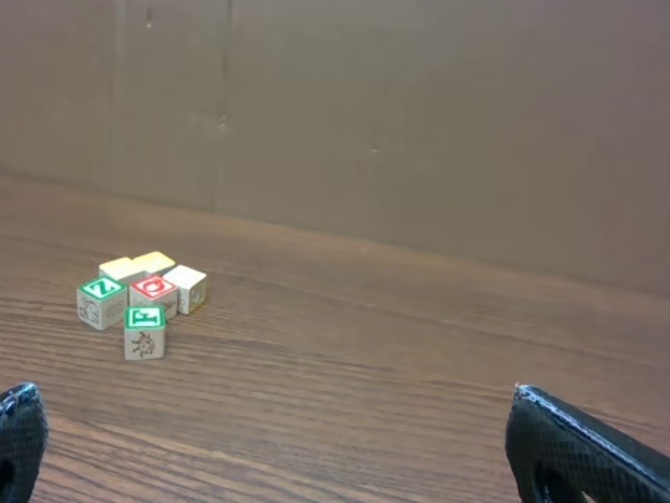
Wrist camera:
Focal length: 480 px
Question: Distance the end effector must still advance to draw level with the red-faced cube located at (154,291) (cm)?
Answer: The red-faced cube located at (154,291) lies ahead of the gripper tips, along the gripper axis, by 27.9 centimetres.

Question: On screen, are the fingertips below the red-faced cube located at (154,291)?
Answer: Yes.

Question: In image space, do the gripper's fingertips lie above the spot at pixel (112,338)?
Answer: No.

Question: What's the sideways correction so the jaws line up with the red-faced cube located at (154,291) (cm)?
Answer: The lateral move that lines the hand up with the red-faced cube located at (154,291) is 10.3 centimetres left.

